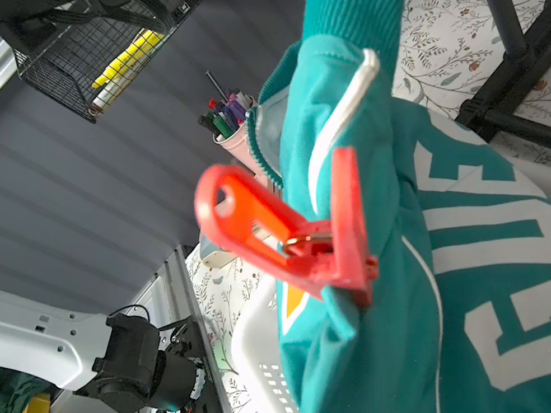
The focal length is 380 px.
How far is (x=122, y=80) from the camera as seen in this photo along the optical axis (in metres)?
0.512

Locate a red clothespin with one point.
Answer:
(295, 234)

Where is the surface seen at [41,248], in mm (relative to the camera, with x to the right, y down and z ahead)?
(-378, 65, 725)

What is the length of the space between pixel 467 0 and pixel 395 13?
57.3 cm

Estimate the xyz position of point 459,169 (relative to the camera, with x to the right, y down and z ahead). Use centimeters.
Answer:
(8.9, -1.7, 16.9)

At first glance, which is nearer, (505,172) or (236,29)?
(505,172)

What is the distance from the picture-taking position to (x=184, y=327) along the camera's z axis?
24.77 inches

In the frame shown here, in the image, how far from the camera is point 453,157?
172mm

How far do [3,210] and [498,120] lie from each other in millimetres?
727

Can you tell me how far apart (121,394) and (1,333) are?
13.3 cm

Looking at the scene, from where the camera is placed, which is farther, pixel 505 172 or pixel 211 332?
pixel 211 332

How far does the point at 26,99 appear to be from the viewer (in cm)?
63.0

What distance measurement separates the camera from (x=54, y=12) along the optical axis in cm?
22.0

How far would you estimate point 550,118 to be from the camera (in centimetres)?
35.3

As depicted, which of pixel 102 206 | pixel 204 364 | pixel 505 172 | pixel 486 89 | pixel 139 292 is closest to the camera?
pixel 505 172

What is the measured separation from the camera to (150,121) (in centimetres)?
69.4

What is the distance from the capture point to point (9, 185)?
671mm

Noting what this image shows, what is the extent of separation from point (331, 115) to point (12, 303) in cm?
44.0
